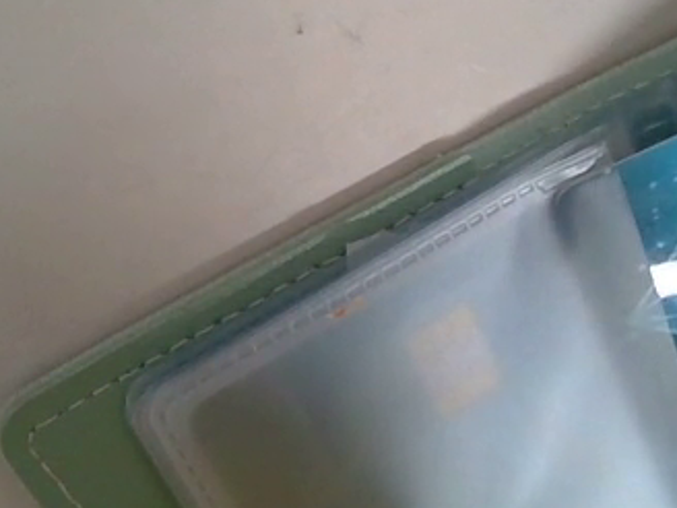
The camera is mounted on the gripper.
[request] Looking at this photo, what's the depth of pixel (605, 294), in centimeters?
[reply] Close to 9.1 centimetres.
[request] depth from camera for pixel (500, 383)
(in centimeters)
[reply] 9.1 centimetres.
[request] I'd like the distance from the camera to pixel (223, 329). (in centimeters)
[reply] Looks like 8.6 centimetres.
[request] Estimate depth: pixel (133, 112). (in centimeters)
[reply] Close to 8.0 centimetres.
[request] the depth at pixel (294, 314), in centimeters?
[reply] Roughly 8.7 centimetres from the viewpoint.
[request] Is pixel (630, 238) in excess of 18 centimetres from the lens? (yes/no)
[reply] No
